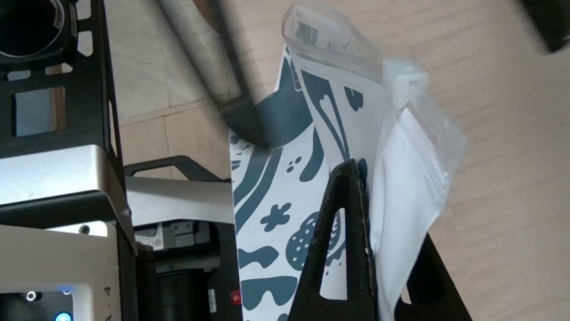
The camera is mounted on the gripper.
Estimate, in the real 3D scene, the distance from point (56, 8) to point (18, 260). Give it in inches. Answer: Best guess: 12.6 inches.
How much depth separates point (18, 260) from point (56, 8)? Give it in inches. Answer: Close to 7.6 inches.
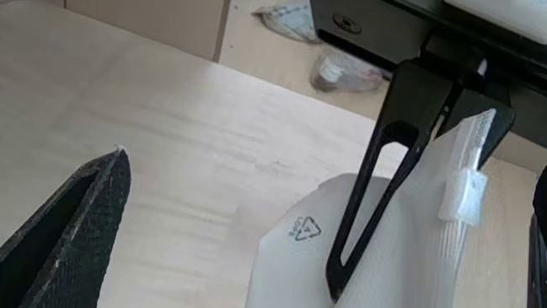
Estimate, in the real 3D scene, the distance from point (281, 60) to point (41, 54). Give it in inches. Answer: Best guess: 50.5 inches.
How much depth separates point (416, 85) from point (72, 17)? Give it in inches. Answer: Close to 9.4 inches.
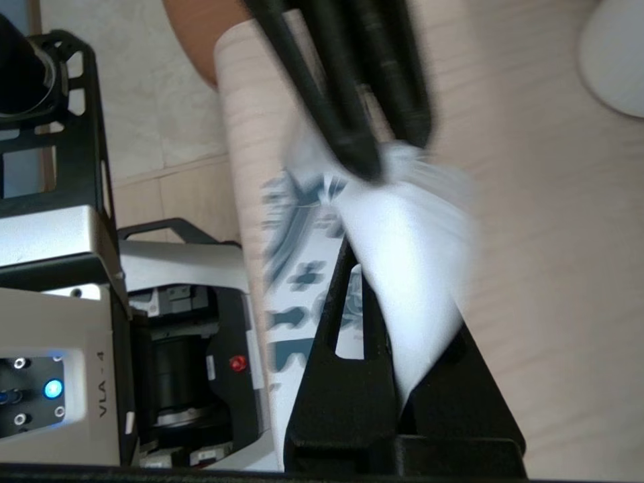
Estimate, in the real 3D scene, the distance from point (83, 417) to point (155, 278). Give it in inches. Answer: Best guess: 18.9 inches.
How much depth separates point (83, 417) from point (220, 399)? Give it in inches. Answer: Close to 18.5 inches.
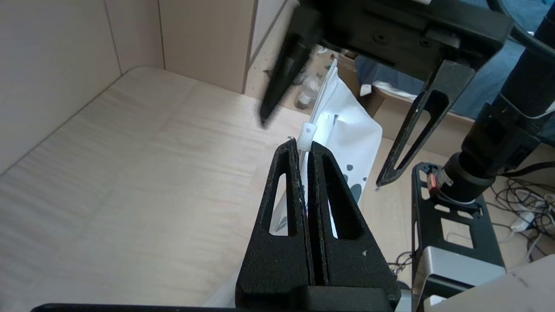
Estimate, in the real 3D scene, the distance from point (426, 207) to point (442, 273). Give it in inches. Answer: Best guess: 5.2 inches.
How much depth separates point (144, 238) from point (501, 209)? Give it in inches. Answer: Close to 45.7 inches.
